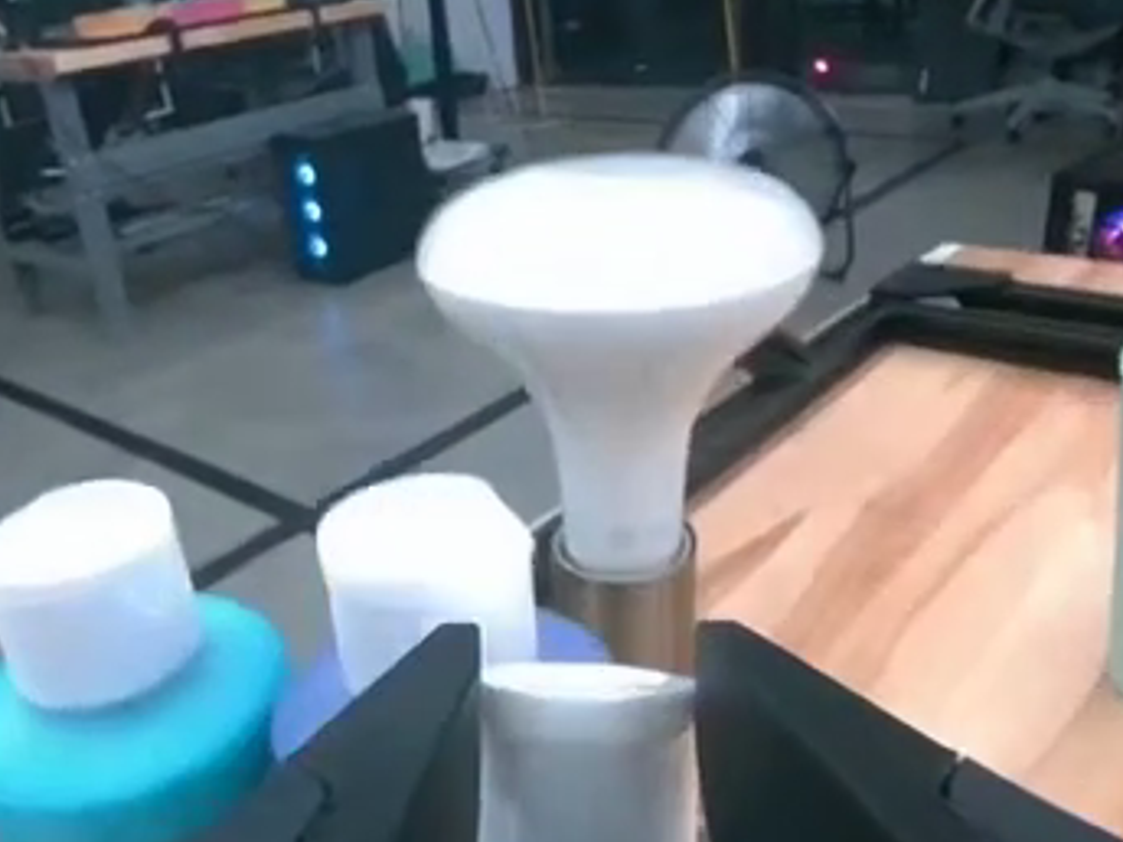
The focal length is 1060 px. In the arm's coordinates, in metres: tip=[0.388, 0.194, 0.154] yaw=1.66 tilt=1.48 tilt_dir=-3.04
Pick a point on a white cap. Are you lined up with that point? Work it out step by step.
White cap: pixel (76, 559)
Going straight down, the gripper lands at: (603, 667)
Gap right in the image ≈ -0.066 m
Gap up in the image ≈ 0.029 m
Image right, in the arm's axes = (cos(yaw), sin(yaw)) = (cos(1.66), sin(1.66)) = (-0.089, 0.996)
Image up, in the arm's axes = (-sin(yaw), cos(yaw)) = (-0.996, -0.089)
Move = gap right × image right + gap up × image up = -0.066 × (-0.089, 0.996) + 0.029 × (-0.996, -0.089) = (-0.023, -0.068) m
Target = tip + move = (0.388, 0.194) + (-0.023, -0.068) = (0.365, 0.126) m
Length of the move = √((-0.023)² + (-0.068)²) = 0.072 m
Lined up (within 0.02 m)? 0.072 ≥ 0.02, so no
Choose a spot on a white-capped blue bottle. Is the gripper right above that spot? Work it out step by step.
White-capped blue bottle: pixel (112, 722)
Going straight down, the gripper lands at: (603, 667)
Gap right in the image ≈ -0.066 m
Gap up in the image ≈ 0.025 m (as if seen from straight overhead; perspective puts the point's pixel below the landing spot)
Image right, in the arm's axes = (cos(yaw), sin(yaw)) = (cos(1.66), sin(1.66)) = (-0.089, 0.996)
Image up, in the arm's axes = (-sin(yaw), cos(yaw)) = (-0.996, -0.089)
Move = gap right × image right + gap up × image up = -0.066 × (-0.089, 0.996) + 0.025 × (-0.996, -0.089) = (-0.019, -0.068) m
Target = tip + move = (0.388, 0.194) + (-0.019, -0.068) = (0.369, 0.126) m
Length of the move = √((-0.019)² + (-0.068)²) = 0.071 m
Lined up (within 0.02 m)? 0.071 ≥ 0.02, so no
